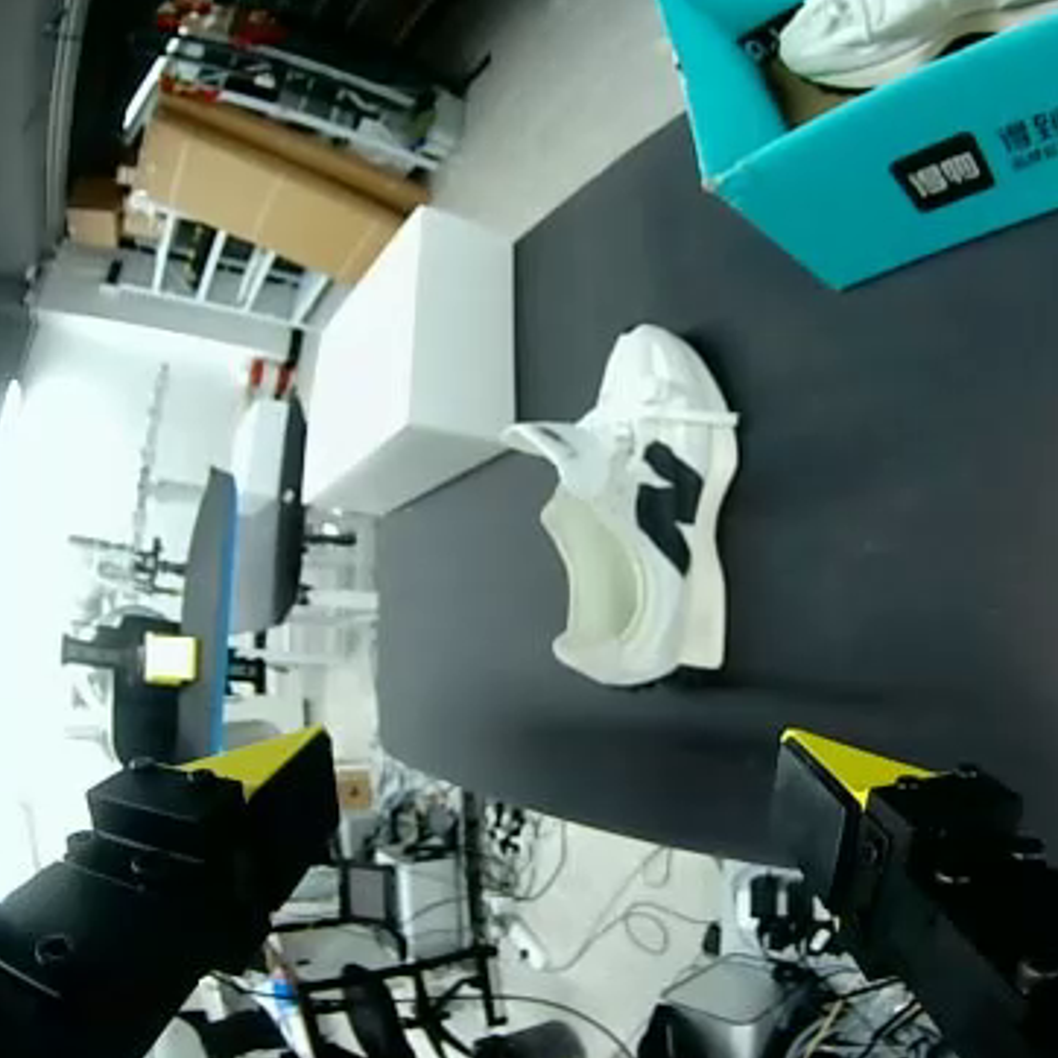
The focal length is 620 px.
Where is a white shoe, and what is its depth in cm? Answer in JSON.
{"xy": [650, 463], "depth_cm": 44.4}
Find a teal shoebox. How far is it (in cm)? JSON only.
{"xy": [895, 206], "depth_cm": 30.0}
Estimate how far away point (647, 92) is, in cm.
182.0
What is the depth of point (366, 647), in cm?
297.0
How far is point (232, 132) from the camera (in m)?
2.545
